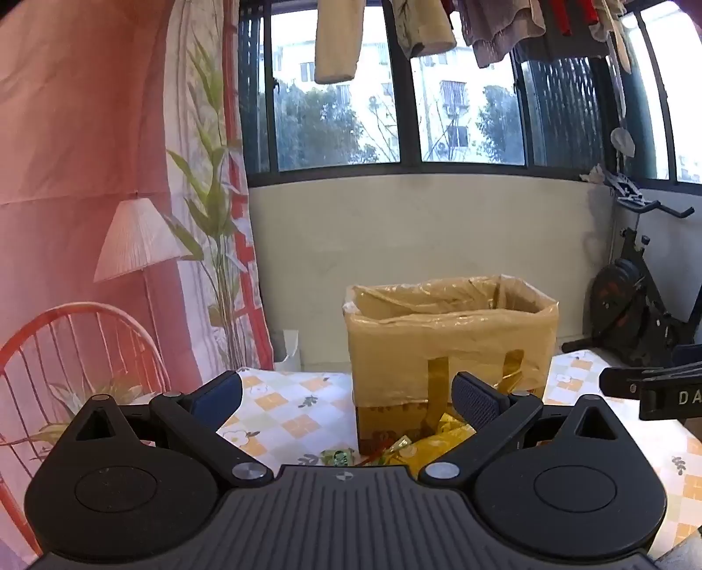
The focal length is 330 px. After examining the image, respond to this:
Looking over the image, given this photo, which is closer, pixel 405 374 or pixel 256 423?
pixel 405 374

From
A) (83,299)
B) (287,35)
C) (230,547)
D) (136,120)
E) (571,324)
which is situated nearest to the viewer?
(230,547)

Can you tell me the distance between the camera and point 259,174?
1605 millimetres

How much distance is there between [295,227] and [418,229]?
595 millimetres

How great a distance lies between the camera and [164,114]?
0.493 m

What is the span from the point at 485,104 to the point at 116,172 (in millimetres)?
1831

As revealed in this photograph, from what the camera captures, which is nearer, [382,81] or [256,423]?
[256,423]

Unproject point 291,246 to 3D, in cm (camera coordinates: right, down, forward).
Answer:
(-26.2, -25.5, 157.5)

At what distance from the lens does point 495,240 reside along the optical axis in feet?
5.167

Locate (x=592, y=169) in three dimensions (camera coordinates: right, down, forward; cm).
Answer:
(153.8, -80.8, 150.5)

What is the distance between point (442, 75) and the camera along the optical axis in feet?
4.796

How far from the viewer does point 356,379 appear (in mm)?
424

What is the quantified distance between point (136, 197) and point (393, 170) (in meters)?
1.328

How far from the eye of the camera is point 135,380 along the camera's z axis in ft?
1.463

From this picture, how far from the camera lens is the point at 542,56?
1010mm

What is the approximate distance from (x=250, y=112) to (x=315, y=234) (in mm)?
795

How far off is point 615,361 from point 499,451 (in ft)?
6.561

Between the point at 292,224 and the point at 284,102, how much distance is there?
0.693 meters

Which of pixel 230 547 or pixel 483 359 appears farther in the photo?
pixel 483 359

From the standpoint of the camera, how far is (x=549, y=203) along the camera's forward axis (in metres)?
1.513

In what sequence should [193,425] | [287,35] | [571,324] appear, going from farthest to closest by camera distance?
1. [571,324]
2. [287,35]
3. [193,425]

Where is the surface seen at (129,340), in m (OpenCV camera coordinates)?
(-0.342, 0.066, 0.439)

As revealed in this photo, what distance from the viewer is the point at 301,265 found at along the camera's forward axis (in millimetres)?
1598
